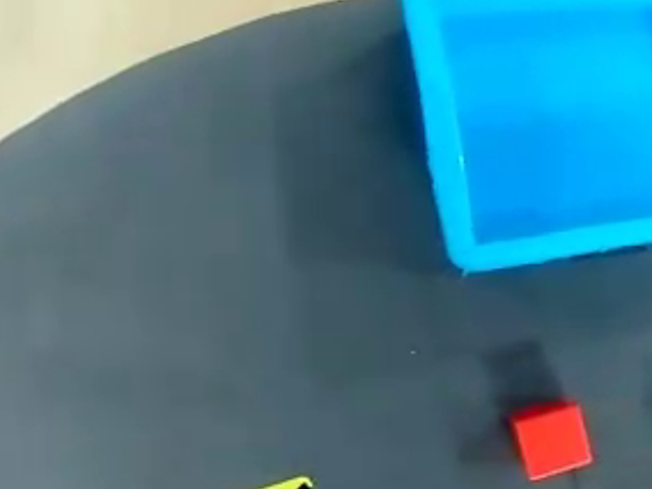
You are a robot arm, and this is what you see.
- distance camera to point [611, 354]: 20.4 centimeters
- distance camera to point [92, 207]: 30.1 centimeters
- depth to point [641, 17]: 22.6 centimeters
